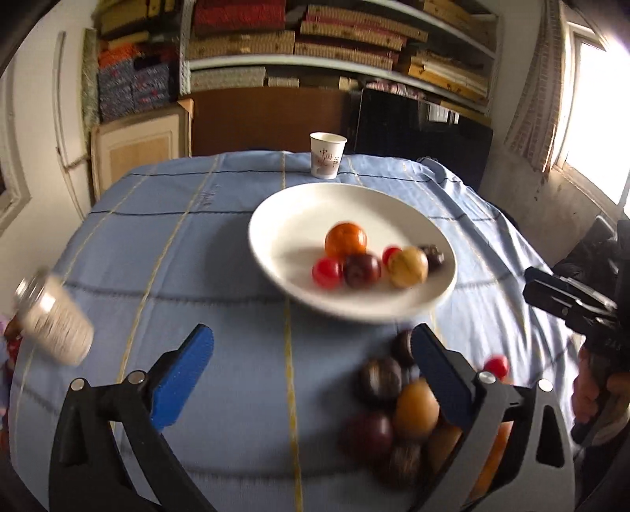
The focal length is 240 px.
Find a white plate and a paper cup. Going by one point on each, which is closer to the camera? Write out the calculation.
White plate: at (276, 220), depth ≈ 30.7 cm
Paper cup: at (327, 155), depth ≈ 43.4 cm
Compare the depths: 30.7 < 43.4
Answer: white plate
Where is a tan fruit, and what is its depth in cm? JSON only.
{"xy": [408, 266], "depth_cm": 23.3}
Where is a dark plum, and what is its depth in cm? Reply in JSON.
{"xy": [361, 269], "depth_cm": 22.9}
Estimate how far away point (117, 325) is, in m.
0.186
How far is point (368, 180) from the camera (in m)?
0.492
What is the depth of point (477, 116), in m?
1.118
